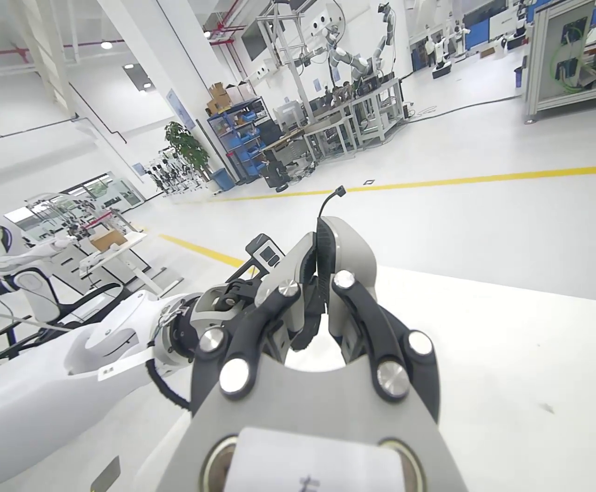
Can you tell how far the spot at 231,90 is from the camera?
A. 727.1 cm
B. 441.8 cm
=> B.
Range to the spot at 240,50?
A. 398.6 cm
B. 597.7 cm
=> B.
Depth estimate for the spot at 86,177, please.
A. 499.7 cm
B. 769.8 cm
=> A.
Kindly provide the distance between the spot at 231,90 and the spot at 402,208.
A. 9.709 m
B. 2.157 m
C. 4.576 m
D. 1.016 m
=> C.
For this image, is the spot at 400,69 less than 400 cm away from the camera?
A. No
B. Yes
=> A.
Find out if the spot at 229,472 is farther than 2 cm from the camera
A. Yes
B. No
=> A.
